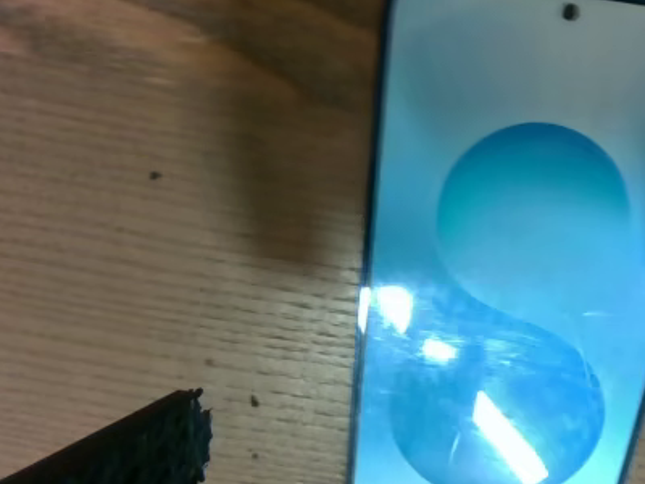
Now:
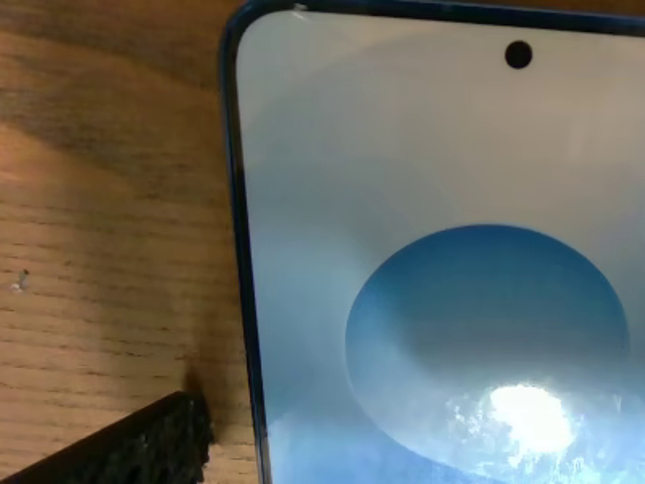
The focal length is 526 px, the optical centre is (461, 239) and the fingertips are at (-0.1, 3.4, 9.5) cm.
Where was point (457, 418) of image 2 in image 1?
[504, 271]
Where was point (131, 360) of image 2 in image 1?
[270, 225]
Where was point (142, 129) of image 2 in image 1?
[316, 53]
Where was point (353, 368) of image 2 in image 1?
[439, 226]
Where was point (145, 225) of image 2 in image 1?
[306, 123]
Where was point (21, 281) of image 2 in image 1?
[208, 159]
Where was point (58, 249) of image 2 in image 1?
[241, 137]
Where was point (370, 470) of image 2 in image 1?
[437, 312]
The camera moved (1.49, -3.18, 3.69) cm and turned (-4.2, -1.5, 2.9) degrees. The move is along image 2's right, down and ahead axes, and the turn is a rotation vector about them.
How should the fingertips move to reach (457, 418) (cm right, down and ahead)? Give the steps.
Same point in image 1: (504, 271)
Lens distortion: small
Corrected for the turn = (504, 271) rotated by (4.2, 1.5, -2.9) degrees = (518, 230)
Shift in y = 230 - 418 = -188 px
Pixels from centre = 230 - 239 = -9 px
Depth = (focal length * move down - pixels from centre * move ahead) / shift = (526 * (-3.18) - (-9) * 3.69) / (-188) = (-1672.68 - (-33.21)) / (-188) = -1639.47 / (-188) = 8.7 cm
Right of the camera = (x - centre x) * depth / focal length = (457 - 461) * 8.7 / 526 = -0.1 cm
Down from the camera = (y - centre y) * depth / focal length = (418 - 239) * 8.7 / 526 = 3.0 cm
Offset = (right, down, depth) - fingertips = (-0.1, 3.0, 8.7) - (-0.1, 3.4, 9.5) = (0.0, -0.4, -0.8) cm
Between the fingers? yes
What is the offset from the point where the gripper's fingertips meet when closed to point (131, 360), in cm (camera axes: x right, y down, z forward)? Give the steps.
Same point in image 1: (270, 225)
Lens distortion: small
Corrected for the turn = (270, 225) rotated by (4.2, 1.5, -2.9) degrees = (283, 196)
Shift in y = 196 - 360 = -164 px
Pixels from centre = 196 - 239 = -43 px
Depth = (focal length * move down - pixels from centre * move ahead) / shift = (526 * (-3.18) - (-43) * 3.69) / (-164) = (-1672.68 - (-158.67)) / (-164) = -1514.01 / (-164) = 9.2 cm
Right of the camera = (x - centre x) * depth / focal length = (131 - 461) * 9.2 / 526 = -5.8 cm
Down from the camera = (y - centre y) * depth / focal length = (360 - 239) * 9.2 / 526 = 2.1 cm
Offset = (right, down, depth) - fingertips = (-5.8, 2.1, 9.2) - (-0.1, 3.4, 9.5) = (-5.7, -1.3, -0.3) cm
Between the fingers? no
